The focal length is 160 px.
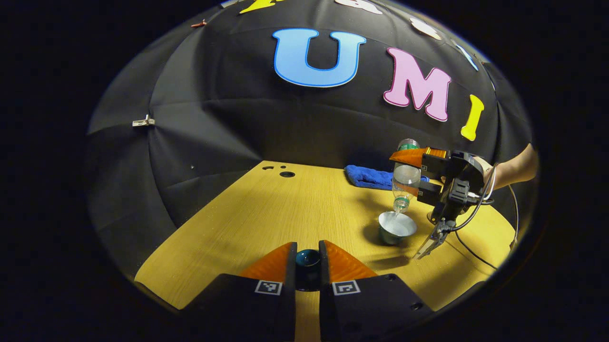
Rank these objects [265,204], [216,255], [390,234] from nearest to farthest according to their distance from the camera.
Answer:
1. [216,255]
2. [390,234]
3. [265,204]

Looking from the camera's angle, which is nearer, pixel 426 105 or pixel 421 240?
pixel 421 240

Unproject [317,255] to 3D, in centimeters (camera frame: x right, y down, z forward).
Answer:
(0.8, 7.9, 11.6)

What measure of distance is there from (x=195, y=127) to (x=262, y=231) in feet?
1.792

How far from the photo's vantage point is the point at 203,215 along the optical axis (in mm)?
262

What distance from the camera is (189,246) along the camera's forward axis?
0.566ft

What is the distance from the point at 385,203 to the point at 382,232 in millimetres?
202

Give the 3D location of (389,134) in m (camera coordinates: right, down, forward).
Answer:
(0.330, -0.186, 0.543)

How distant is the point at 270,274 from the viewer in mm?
80

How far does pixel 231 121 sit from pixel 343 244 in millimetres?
609

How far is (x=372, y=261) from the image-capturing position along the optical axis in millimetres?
198

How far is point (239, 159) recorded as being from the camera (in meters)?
0.636

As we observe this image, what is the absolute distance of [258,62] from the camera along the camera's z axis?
1.267ft

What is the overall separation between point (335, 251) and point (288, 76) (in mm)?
556

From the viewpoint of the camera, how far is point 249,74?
16.39 inches

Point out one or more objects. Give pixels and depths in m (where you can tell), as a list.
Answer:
- dark teal teacup lid (308, 259): 0.112 m
- black cable (485, 261)
- blue cloth (368, 176): 0.537 m
- wooden table (266, 213): 0.319 m
- lidless teacup (396, 228): 0.248 m
- clear water bottle (405, 178)

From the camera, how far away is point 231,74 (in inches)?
16.04

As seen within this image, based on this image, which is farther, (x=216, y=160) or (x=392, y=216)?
(x=216, y=160)
